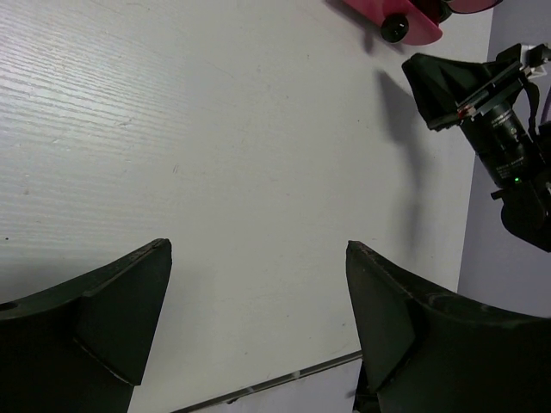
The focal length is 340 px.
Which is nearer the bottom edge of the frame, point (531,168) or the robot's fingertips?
The robot's fingertips are closer to the bottom edge than point (531,168).
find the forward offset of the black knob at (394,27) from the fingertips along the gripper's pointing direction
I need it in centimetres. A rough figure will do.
32 cm along the approach axis.
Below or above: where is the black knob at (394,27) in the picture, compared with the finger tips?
The black knob at (394,27) appears above the finger tips in the picture.
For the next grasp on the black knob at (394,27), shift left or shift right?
I'd say right.
